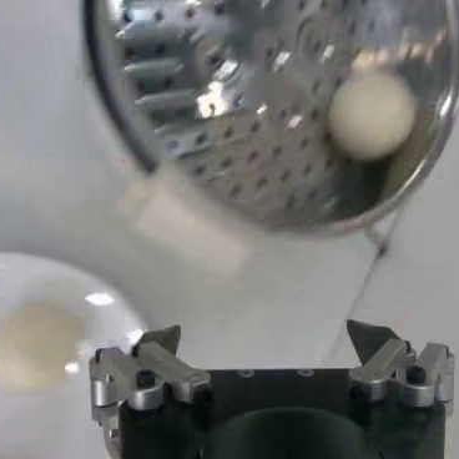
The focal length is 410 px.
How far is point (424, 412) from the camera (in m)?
0.14
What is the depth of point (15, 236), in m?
0.40
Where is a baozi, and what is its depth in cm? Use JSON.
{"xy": [372, 115], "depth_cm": 35.6}
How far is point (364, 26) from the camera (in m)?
0.38
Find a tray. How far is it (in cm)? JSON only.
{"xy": [257, 114], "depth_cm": 33.8}
